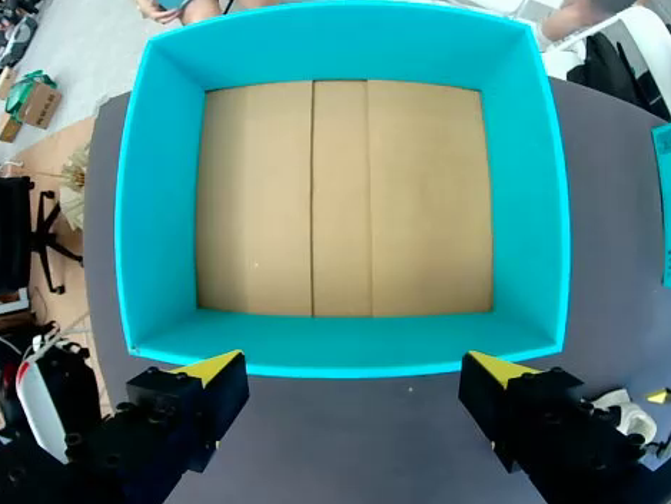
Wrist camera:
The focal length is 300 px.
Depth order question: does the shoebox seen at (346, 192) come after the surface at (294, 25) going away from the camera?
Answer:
yes
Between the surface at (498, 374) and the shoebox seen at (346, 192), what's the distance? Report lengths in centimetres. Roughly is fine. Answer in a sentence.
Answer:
The vector from the surface at (498, 374) to the shoebox seen at (346, 192) has a length of 27 centimetres.
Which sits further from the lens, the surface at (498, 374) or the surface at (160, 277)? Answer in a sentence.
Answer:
Between the surface at (160, 277) and the surface at (498, 374), the one lying at greater depth is the surface at (160, 277).
